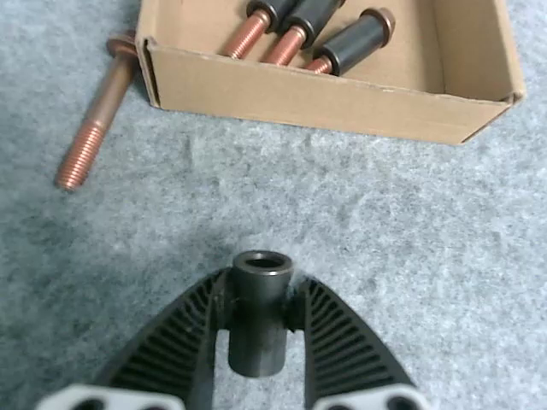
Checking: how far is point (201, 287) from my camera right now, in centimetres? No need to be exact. 11 cm
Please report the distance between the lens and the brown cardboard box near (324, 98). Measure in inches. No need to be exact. 6 in
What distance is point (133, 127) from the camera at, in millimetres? 166 mm
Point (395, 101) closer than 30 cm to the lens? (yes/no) yes
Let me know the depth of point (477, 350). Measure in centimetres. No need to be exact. 16 cm
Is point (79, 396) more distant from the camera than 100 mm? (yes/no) no
